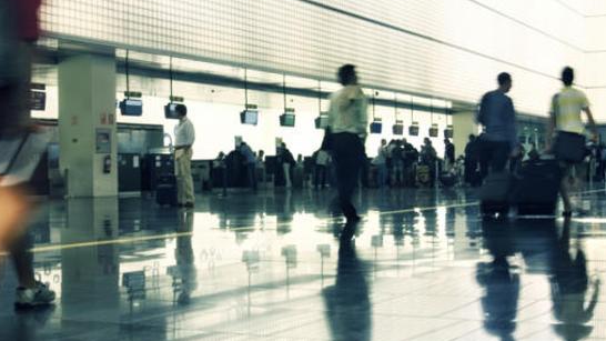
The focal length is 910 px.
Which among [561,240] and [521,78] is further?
[521,78]

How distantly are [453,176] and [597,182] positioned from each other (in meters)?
4.84

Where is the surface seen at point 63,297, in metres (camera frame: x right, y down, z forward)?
(-1.23, 0.65, 4.72)

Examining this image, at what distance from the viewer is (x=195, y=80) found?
25977mm

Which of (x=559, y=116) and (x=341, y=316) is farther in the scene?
(x=559, y=116)

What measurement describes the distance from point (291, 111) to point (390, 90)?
3116mm

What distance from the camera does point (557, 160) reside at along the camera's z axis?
10.1m

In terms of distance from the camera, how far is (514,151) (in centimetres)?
1059

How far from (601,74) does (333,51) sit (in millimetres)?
24189

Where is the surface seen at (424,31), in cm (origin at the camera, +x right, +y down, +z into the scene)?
(390, -445, 2911)

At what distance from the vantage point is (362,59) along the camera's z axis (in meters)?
25.6

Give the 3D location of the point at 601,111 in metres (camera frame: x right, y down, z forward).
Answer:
(14.47, -2.86, 44.08)

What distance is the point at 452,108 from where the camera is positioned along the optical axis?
35.7 metres

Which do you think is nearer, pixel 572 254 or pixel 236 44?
pixel 572 254

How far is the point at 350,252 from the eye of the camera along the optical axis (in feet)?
22.3

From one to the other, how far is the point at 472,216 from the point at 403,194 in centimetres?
967

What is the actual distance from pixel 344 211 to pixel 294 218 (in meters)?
1.96

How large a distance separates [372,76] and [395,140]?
427 cm

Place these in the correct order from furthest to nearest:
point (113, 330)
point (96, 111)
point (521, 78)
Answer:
point (521, 78), point (96, 111), point (113, 330)

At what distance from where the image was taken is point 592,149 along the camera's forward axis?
29304 millimetres

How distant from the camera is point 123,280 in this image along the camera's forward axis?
533 cm

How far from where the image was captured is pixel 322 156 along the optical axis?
28.6m

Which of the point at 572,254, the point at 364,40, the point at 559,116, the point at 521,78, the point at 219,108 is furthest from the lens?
the point at 521,78
